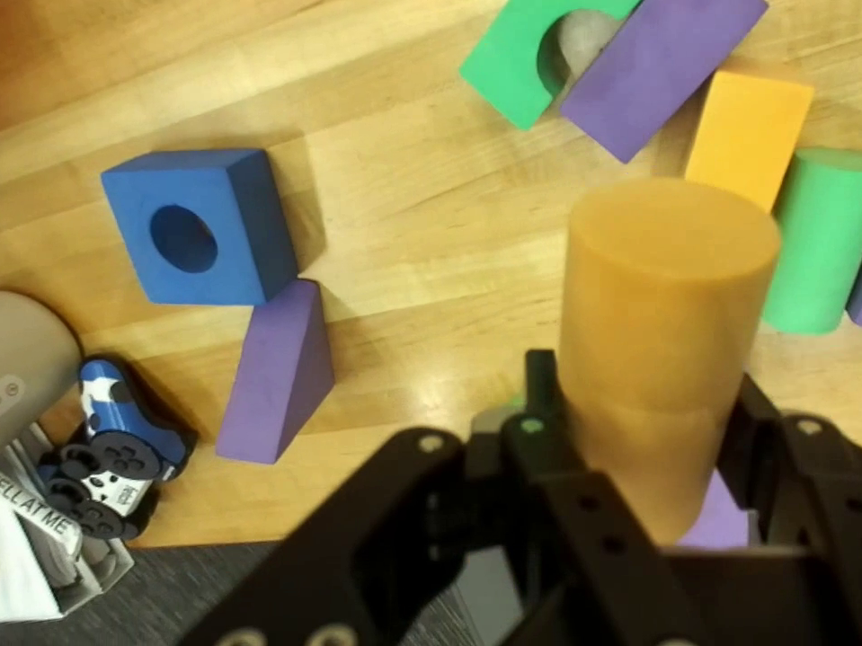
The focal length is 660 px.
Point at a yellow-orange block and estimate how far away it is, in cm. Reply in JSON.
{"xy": [759, 97], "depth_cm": 24.2}
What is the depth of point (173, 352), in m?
0.439
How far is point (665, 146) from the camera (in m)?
0.304
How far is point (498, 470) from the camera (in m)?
0.119
